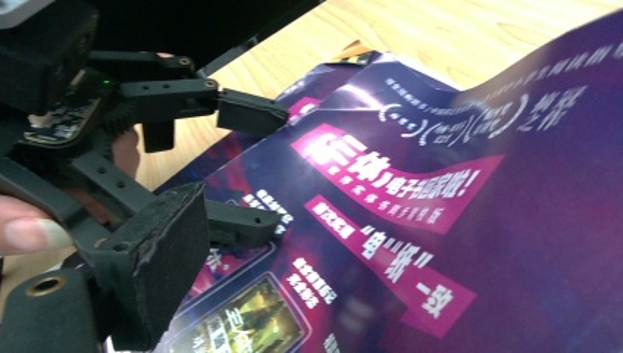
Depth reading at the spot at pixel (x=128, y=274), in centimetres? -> The camera depth at the spot at pixel (x=128, y=274) is 6.0 cm.
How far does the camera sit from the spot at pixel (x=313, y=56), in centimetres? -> Relative to the camera, the spot at pixel (x=313, y=56) sits at a depth of 28.1 cm.
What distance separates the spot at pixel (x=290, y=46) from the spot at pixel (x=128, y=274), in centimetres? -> The real-world distance between the spot at pixel (x=290, y=46) and the spot at pixel (x=128, y=274) is approximately 28.1 cm.
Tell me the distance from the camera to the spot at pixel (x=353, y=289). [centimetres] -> The distance from the camera to the spot at pixel (x=353, y=289) is 13.0 cm.
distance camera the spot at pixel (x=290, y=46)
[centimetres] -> The camera sees the spot at pixel (x=290, y=46) at a depth of 30.2 cm.
